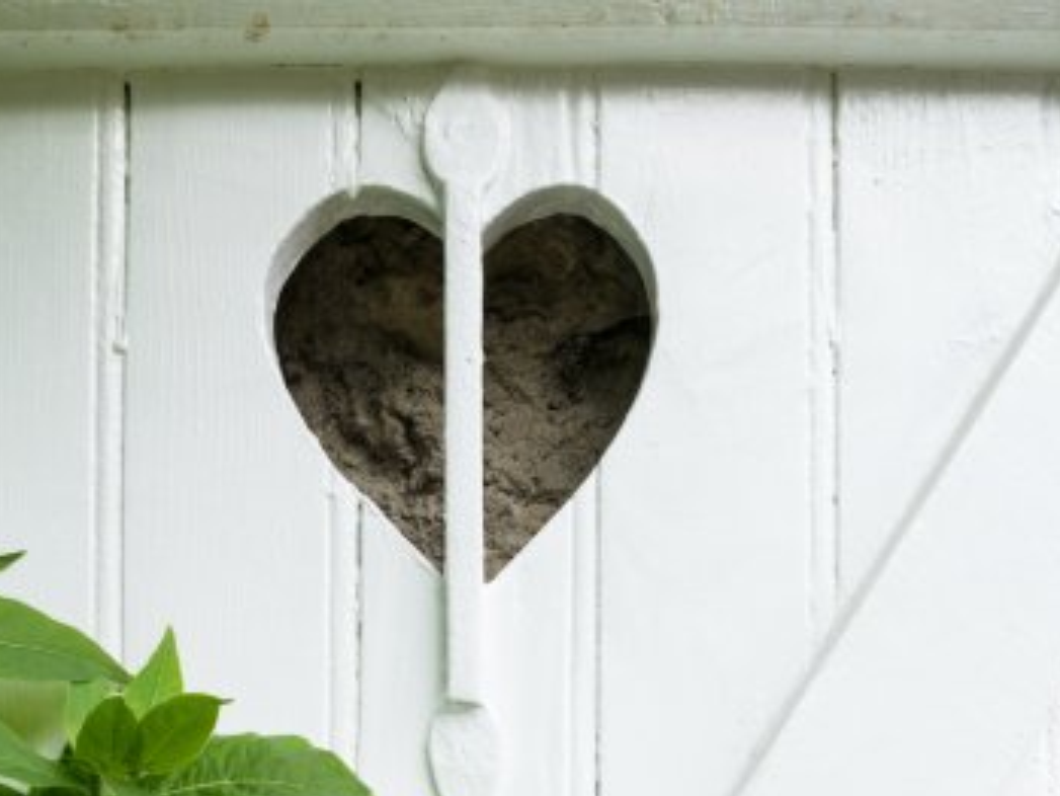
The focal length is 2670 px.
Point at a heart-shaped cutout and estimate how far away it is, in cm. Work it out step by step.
Location: (523, 384)
Endpoints: (277, 356), (642, 372)
Size in pixels = √((642 − 277)² + (372 − 356)²) = 365 px
Real size ≈ 15.1 cm
Distance from the camera = focal length × real size / size in pixels = 2670 × 15.1 / 365 = 110.5 cm
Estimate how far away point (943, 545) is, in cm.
102.2
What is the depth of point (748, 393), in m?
1.043
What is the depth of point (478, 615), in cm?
103.3
